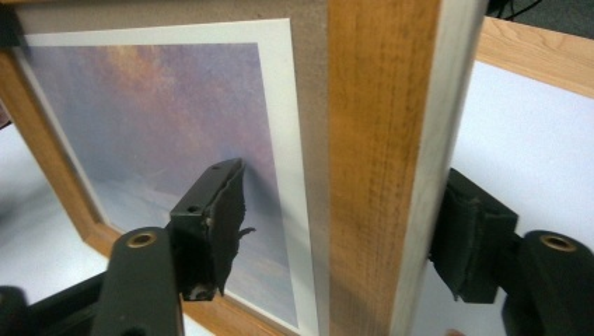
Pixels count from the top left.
Does point <549, 266> appear closer to the camera than point <544, 74> in this picture?
yes
What depth does the camera see point <185, 244> at, in centimeters? Tell me briefly.
Close to 7 cm.
Using depth, how far is point <579, 126> from point <503, 133>, in centimeters? Tell me briefly.
I get 4 cm.
